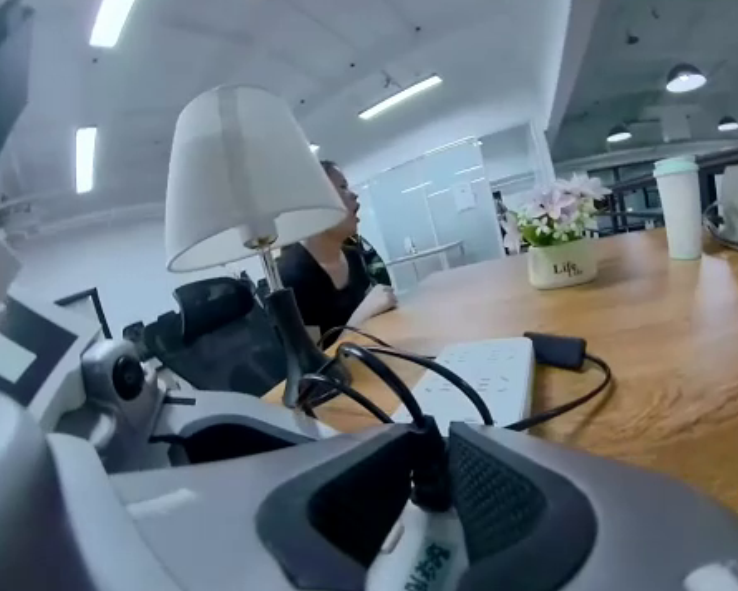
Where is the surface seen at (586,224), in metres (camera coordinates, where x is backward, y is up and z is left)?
(-0.283, 0.114, -0.325)

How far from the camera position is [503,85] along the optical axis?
2.78m

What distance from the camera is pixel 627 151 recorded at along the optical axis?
306.3 cm

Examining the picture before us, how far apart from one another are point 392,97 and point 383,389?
12.018 feet

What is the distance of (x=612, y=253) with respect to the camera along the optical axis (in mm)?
405

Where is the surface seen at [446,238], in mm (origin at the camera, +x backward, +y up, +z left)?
(-3831, 937, -1229)

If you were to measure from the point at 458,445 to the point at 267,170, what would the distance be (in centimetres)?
24.9

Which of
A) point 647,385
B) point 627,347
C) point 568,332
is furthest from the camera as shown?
point 568,332

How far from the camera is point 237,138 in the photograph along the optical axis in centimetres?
20.7

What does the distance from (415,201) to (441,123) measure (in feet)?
4.51

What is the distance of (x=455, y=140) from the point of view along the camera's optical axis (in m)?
3.45

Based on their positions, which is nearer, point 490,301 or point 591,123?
point 490,301

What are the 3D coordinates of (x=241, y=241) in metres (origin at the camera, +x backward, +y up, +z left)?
(-0.296, 0.064, 0.155)

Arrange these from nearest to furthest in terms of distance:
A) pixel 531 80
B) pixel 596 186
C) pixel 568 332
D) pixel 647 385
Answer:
pixel 647 385
pixel 568 332
pixel 596 186
pixel 531 80

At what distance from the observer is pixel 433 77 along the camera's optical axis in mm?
2407

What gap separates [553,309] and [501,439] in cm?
29.6

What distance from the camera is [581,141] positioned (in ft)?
11.66

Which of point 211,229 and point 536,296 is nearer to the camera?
point 211,229

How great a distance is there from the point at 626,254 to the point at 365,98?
4.57 meters

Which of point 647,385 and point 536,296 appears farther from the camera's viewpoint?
point 536,296

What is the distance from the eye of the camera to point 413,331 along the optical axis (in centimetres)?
41.9

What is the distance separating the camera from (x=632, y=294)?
0.713 ft

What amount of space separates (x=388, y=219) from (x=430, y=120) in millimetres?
1835
